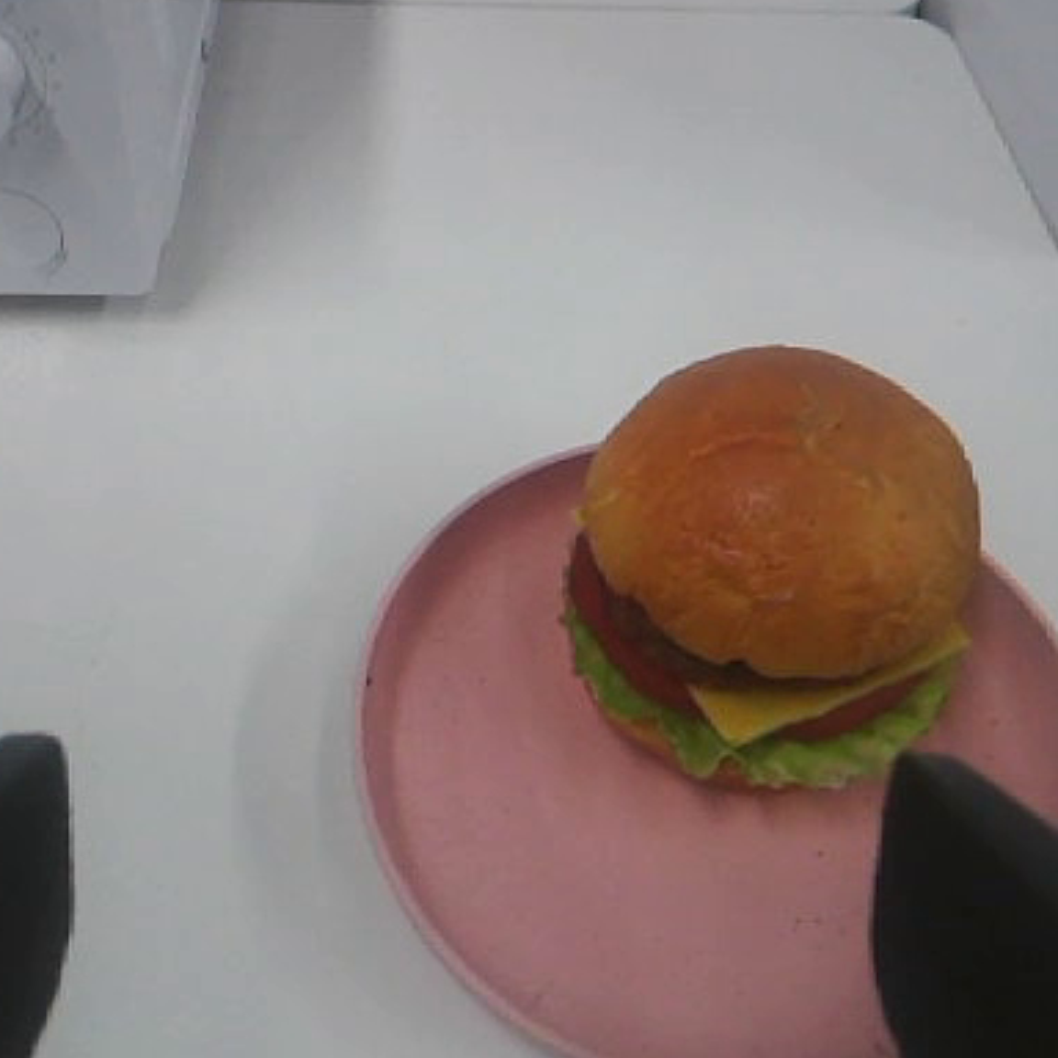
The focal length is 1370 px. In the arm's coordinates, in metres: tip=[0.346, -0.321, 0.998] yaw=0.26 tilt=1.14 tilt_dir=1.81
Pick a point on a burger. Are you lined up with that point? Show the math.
Burger: at (775, 549)
Spot straight below the gripper: below the image
Offset right in the image ≈ 0.080 m
Offset up in the image ≈ 0.159 m
Image right, in the arm's axes = (cos(yaw), sin(yaw)) = (cos(0.26), sin(0.26)) = (0.966, 0.257)
Image up, in the arm's axes = (-sin(yaw), cos(yaw)) = (-0.257, 0.966)
Move = offset right × image right + offset up × image up = 0.080 × (0.966, 0.257) + 0.159 × (-0.257, 0.966) = (0.036, 0.174) m
Target = tip + move = (0.346, -0.321) + (0.036, 0.174) = (0.382, -0.147) m
Length of the move = √(0.036² + 0.174²) = 0.178 m
Lined up (within 0.02 m)? 0.178 ≥ 0.02, so no
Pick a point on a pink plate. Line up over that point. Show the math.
Pink plate: at (516, 838)
Spot straight below the gripper: below the image
Offset right in the image ≈ 0.023 m
Offset up in the image ≈ 0.127 m
Image right, in the arm's axes = (cos(yaw), sin(yaw)) = (cos(0.26), sin(0.26)) = (0.966, 0.257)
Image up, in the arm's axes = (-sin(yaw), cos(yaw)) = (-0.257, 0.966)
Move = offset right × image right + offset up × image up = 0.023 × (0.966, 0.257) + 0.127 × (-0.257, 0.966) = (-0.010, 0.129) m
Target = tip + move = (0.346, -0.321) + (-0.010, 0.129) = (0.336, -0.192) m
Length of the move = √((-0.010)² + 0.129²) = 0.129 m
Lined up before moving (within 0.02 m)? 0.129 ≥ 0.02, so no
